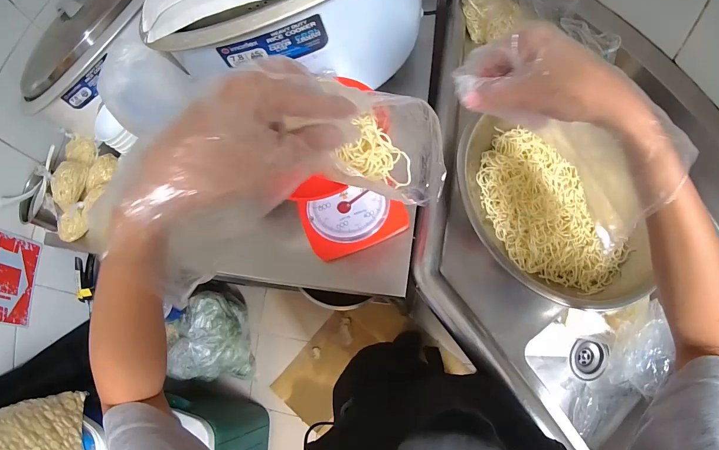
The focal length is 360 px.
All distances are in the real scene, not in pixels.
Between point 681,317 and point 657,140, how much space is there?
138 mm

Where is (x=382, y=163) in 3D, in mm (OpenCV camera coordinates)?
(22, -61, 356)

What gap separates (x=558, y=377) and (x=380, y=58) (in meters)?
0.83

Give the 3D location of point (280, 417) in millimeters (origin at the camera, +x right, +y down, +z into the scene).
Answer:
(-322, 751, 1268)

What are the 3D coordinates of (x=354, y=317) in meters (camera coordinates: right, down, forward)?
(-0.020, 0.351, 1.349)

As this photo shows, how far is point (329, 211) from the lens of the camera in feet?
1.59

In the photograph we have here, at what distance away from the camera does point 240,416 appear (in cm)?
115.9

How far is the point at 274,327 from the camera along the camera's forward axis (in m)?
1.40

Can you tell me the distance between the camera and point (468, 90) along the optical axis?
0.798ft

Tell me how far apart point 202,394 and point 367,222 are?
1121 mm

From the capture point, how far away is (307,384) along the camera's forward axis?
4.327 ft

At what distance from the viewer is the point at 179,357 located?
110.4cm

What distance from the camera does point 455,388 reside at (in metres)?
0.39

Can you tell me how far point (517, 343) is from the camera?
18.96 inches

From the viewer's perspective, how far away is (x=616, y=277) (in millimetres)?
450
